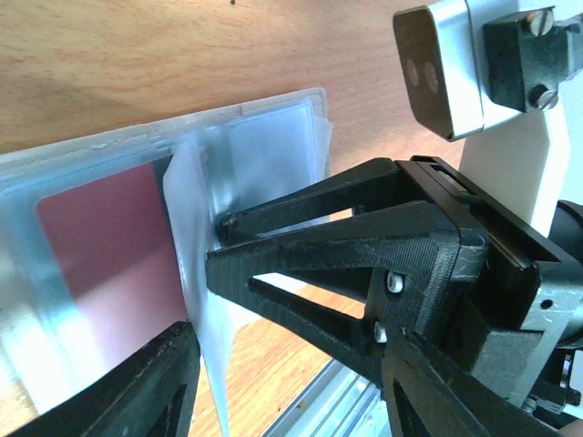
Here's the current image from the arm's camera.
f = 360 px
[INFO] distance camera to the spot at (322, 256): 0.112 metres
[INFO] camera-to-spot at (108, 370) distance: 0.127 metres
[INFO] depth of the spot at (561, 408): 0.300 metres
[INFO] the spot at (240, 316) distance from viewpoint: 0.172 metres
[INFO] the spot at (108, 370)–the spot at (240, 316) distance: 0.062 metres
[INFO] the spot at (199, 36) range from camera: 0.130 metres
